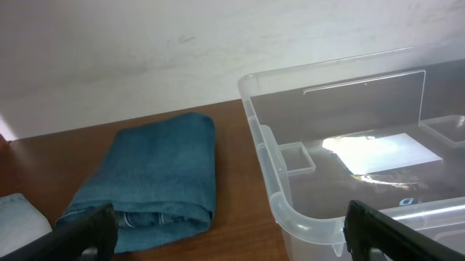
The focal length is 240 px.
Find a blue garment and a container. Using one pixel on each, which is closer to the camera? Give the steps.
Blue garment: pixel (152, 178), depth ≈ 31.6 cm
Container: pixel (356, 117), depth ≈ 39.1 cm
Depths: 31.6 < 39.1
Answer: blue garment
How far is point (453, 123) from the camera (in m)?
0.39
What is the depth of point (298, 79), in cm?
35.6
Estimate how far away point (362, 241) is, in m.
0.08
